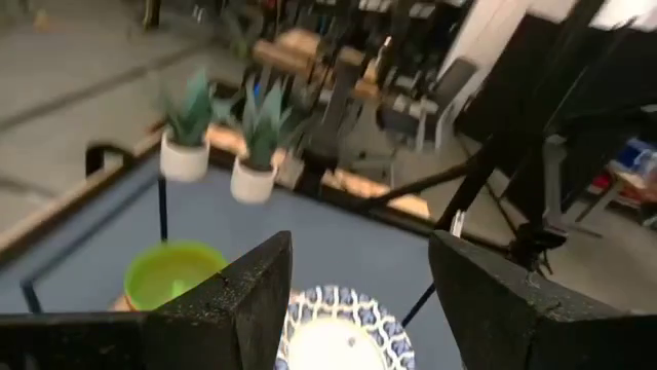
Q1. Say the depth of pixel <224, 43>.
A1. I'd estimate 463 cm.

Q2. Looking at this photo, what's the depth of the green bowl near <172, 276>?
A2. It's about 44 cm away.

Q3. in the picture how much farther away pixel <276, 230> is than pixel <274, 352>
A3. By about 62 cm.

Q4. What's the depth to pixel <157, 135>?
A4. It's about 81 cm away.

Q5. Depth reading at pixel <620, 235>?
A5. Somewhere near 391 cm.

